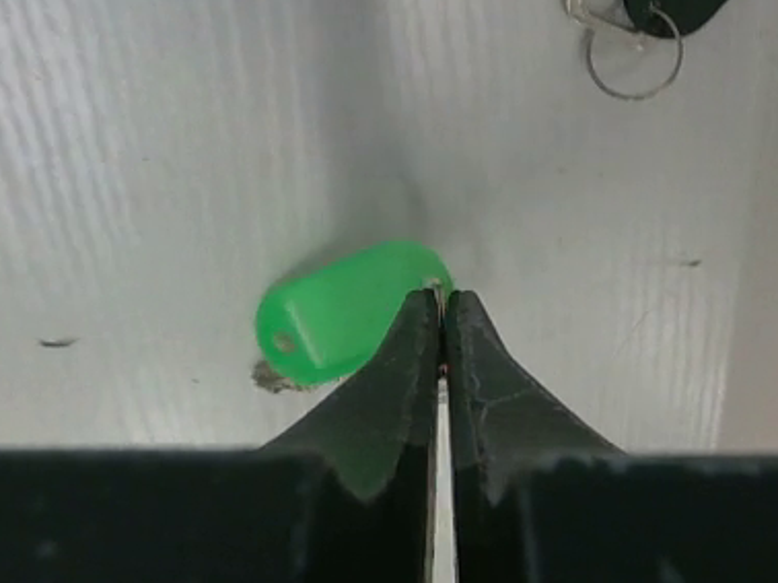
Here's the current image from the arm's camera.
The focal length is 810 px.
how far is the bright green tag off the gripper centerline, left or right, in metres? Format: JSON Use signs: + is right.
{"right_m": -0.024}
